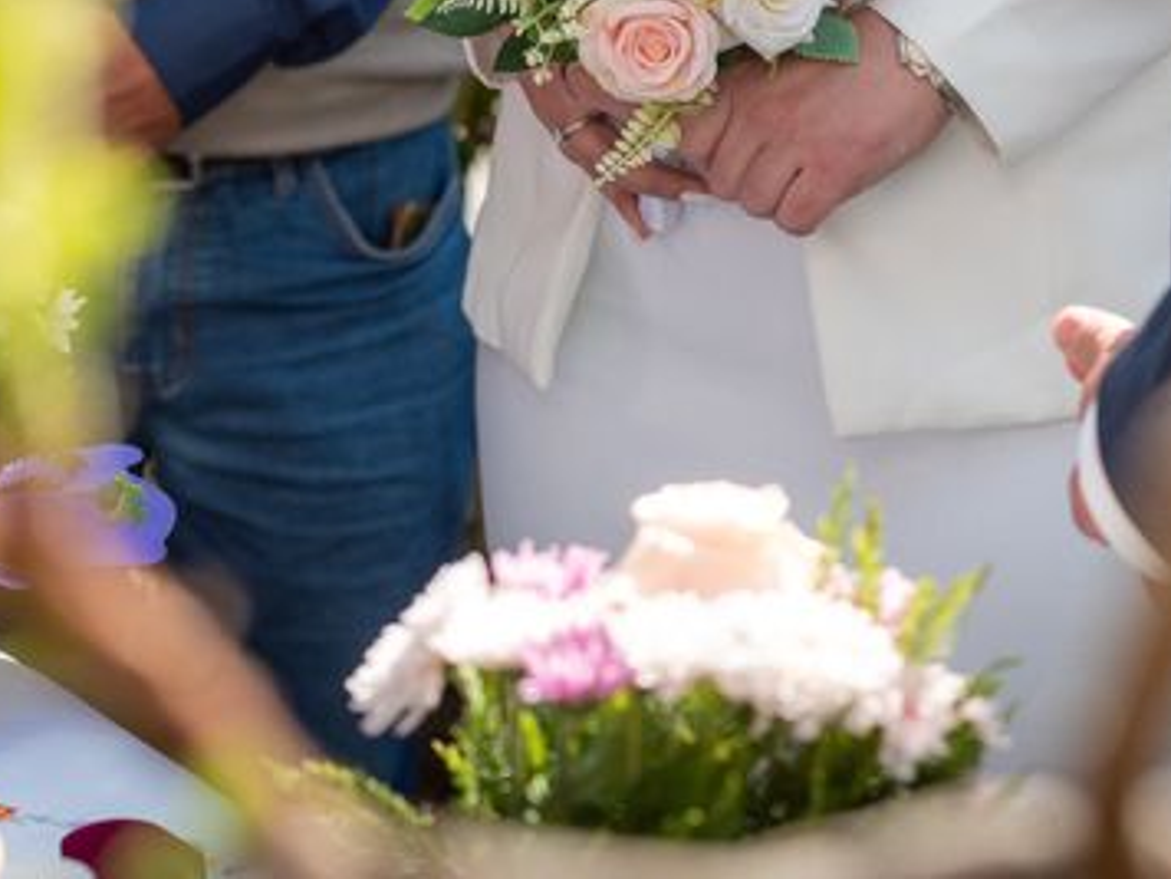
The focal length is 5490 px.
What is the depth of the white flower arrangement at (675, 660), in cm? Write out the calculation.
Opposite edges: (364, 730), (978, 578)
Actual span ≈ 20.1 cm
Span in the image = √((978 − 364)² + (730 − 578)²) = 633 px
Distance = focal length × actual span ÷ span in the image = 5490 × 20.1 ÷ 633 = 174.3 cm
